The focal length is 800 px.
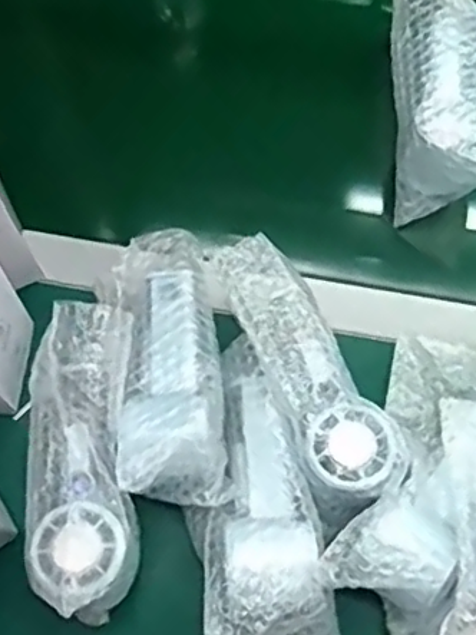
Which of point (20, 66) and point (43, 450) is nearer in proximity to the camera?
point (43, 450)

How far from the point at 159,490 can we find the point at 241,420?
0.232 ft

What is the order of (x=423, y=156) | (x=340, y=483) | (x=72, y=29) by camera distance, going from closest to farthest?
1. (x=340, y=483)
2. (x=423, y=156)
3. (x=72, y=29)

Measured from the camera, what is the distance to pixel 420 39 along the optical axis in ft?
2.077

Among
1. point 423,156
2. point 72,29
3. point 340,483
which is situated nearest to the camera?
point 340,483

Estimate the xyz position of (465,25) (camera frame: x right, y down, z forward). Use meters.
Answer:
(0.180, -0.231, 0.637)

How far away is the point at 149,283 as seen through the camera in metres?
0.578

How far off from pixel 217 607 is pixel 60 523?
107 mm

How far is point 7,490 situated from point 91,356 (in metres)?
0.123

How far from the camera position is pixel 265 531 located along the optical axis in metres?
0.487

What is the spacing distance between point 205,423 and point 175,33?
498 millimetres

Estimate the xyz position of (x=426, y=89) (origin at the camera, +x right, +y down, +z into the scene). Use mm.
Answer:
(144, -174, 613)

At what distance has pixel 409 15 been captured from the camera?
0.645 m

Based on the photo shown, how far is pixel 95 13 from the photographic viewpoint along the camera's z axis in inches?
31.39

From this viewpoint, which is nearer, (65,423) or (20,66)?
(65,423)

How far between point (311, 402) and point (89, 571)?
171 mm

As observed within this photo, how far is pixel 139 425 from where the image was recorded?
50.8cm

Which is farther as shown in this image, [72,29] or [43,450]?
[72,29]

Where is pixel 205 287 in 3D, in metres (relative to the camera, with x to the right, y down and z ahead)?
(-0.023, -0.021, 0.577)

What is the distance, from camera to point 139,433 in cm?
50.4

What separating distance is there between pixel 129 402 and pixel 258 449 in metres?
0.089

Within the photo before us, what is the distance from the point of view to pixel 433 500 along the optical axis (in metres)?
0.502

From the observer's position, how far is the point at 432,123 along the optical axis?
1.968 feet
